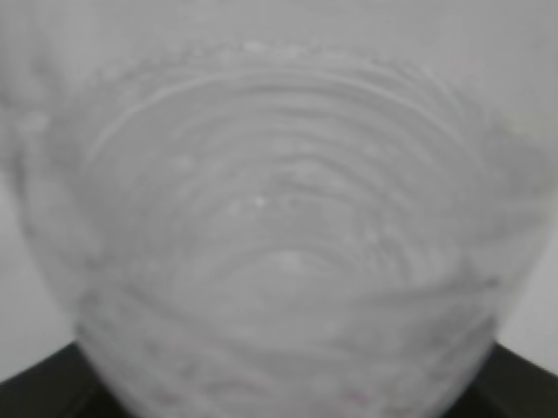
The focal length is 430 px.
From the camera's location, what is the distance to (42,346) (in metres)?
0.293

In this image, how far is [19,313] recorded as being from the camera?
12.45 inches

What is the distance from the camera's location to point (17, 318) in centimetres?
31.3

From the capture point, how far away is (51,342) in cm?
29.5

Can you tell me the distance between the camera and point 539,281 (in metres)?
0.325
